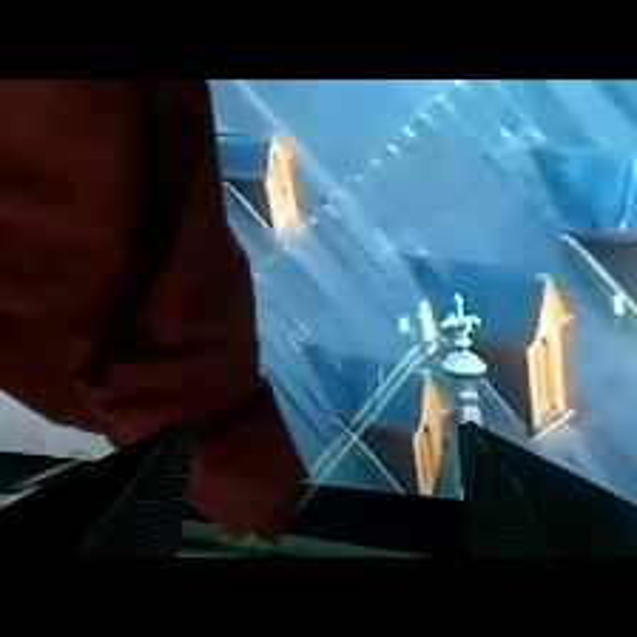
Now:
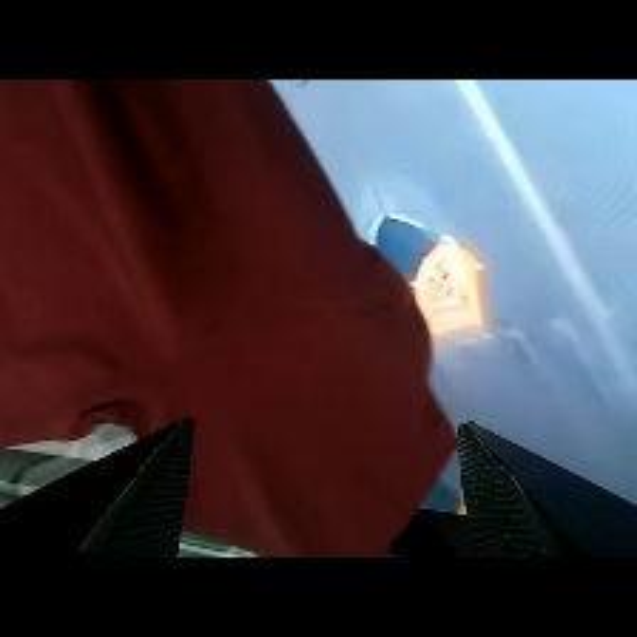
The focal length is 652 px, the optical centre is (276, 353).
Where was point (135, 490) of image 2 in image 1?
on the gripper
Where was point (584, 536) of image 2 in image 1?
on the gripper
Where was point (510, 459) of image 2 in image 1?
on the gripper
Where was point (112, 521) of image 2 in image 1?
on the gripper
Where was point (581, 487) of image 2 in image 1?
on the gripper
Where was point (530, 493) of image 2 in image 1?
on the gripper
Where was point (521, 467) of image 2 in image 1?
on the gripper
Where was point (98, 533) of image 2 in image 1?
on the gripper
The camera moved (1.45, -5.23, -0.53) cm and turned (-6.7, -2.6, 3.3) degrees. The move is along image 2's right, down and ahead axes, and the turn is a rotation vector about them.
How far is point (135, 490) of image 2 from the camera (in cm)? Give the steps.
Same point in image 1: it moves with the camera, so can't triangulate
Estimated depth: about 13.8 cm
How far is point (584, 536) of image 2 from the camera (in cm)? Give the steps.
Same point in image 1: it moves with the camera, so can't triangulate
Estimated depth: about 11.8 cm
